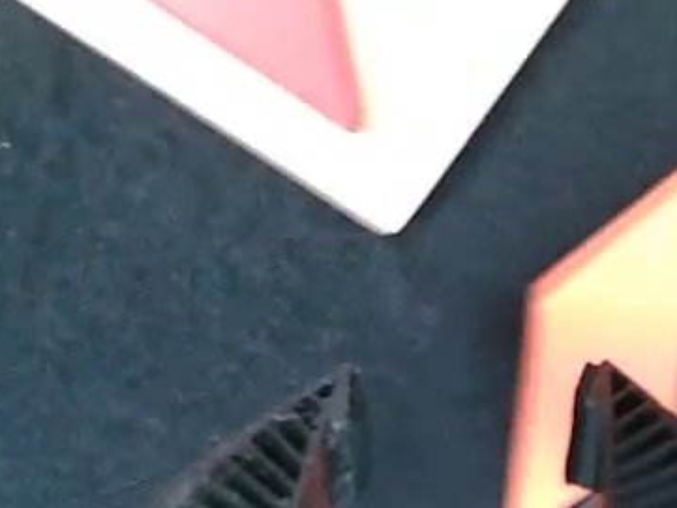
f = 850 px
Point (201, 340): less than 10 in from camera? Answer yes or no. Yes.
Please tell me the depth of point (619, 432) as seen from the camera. 4.2 in.
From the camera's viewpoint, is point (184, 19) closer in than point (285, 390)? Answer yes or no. Yes.
